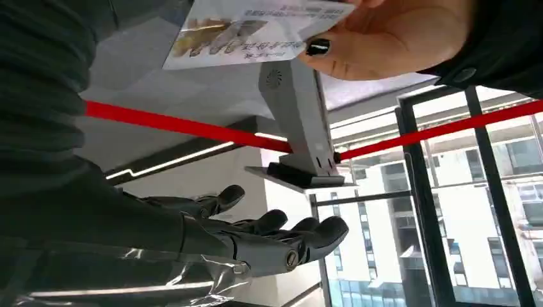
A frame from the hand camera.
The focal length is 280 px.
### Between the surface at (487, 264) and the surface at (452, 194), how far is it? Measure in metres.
Around 0.726 metres

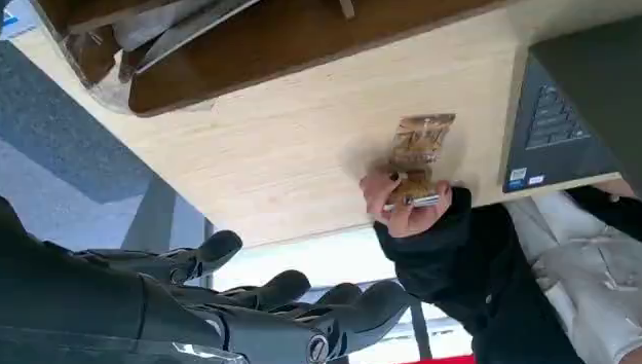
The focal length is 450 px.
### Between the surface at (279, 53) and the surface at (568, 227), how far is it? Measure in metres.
Around 0.683 metres

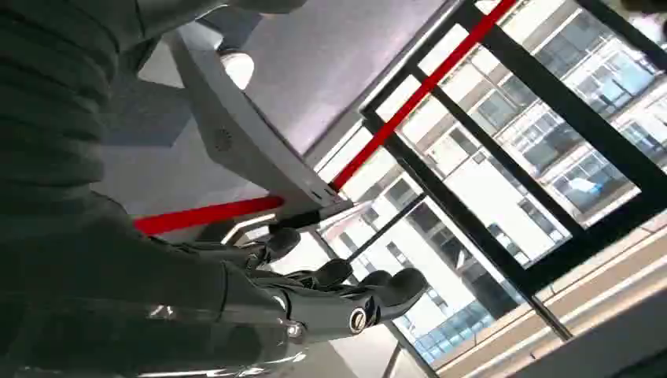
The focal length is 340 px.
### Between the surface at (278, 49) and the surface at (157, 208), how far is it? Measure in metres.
Around 1.412 metres

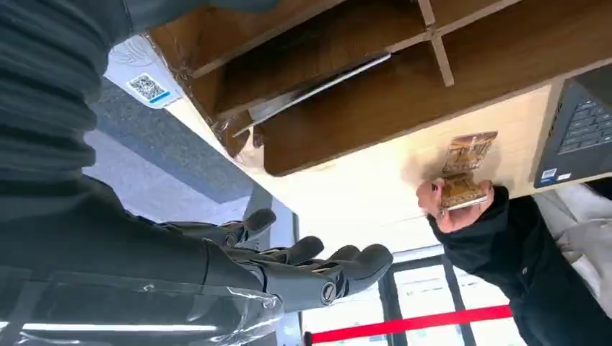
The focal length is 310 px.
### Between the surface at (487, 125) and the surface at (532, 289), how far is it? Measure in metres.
Around 0.401 metres

